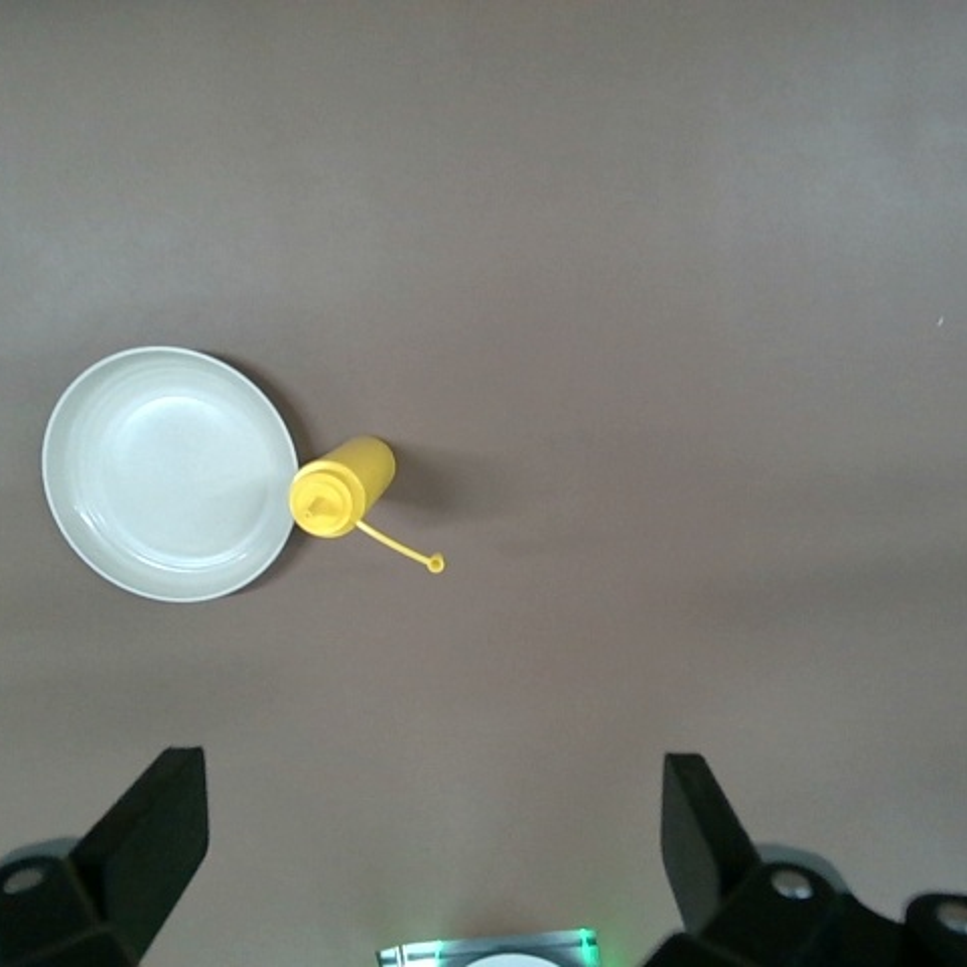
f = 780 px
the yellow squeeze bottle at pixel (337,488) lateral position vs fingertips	left by 7.7 cm
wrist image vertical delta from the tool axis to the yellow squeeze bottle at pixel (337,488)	up by 2.4 cm
